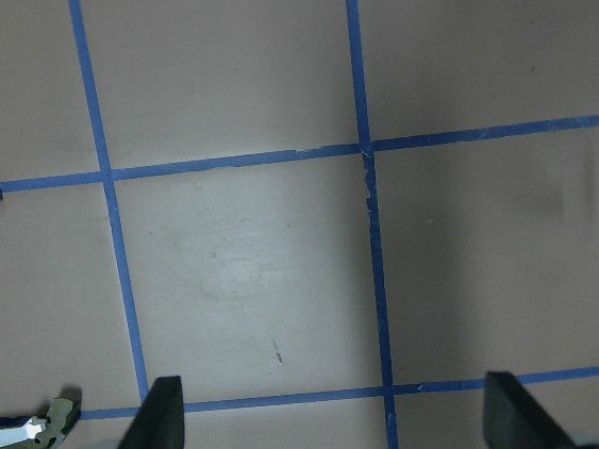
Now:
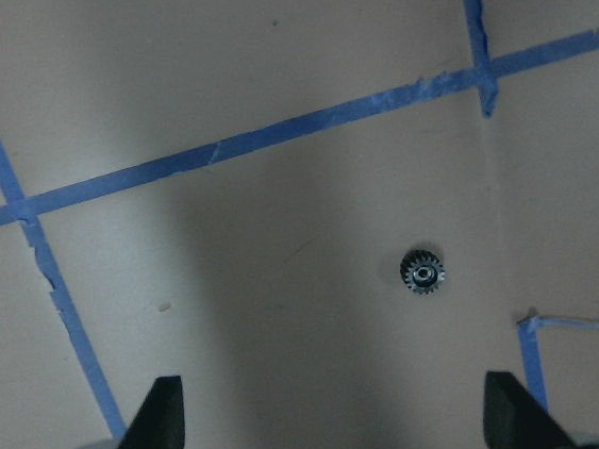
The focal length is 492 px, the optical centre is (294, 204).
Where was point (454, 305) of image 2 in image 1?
out of view
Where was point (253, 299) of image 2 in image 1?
[500, 218]
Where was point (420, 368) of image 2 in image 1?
[583, 279]
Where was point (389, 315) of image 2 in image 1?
[573, 242]
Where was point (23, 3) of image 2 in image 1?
[430, 39]
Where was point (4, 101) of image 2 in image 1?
[404, 85]
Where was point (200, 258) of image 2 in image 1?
[478, 188]
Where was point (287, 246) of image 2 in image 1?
[527, 190]
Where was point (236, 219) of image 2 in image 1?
[503, 170]
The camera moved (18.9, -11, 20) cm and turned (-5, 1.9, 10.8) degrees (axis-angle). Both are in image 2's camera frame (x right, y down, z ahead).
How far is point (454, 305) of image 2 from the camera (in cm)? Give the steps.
Same point in image 1: out of view, so can't triangulate
Depth by eye ≈ 25.9 cm
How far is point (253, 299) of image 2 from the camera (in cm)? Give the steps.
Same point in image 1: (500, 218)
Lens distortion: small
Without the rotation = (500, 218) rotated by (5, -1.9, -10.8) degrees = (477, 138)
Parallax in x = 477 - 253 = 224 px
Pixels from centre = 477 - 294 = 183 px
Depth = (focal length * move right - pixels from centre * move ahead) / parallax = (492 * 18.9 - 183 * 20) / 224 = (9298.8 - 3660) / 224 = 5638.8 / 224 = 25.2 cm
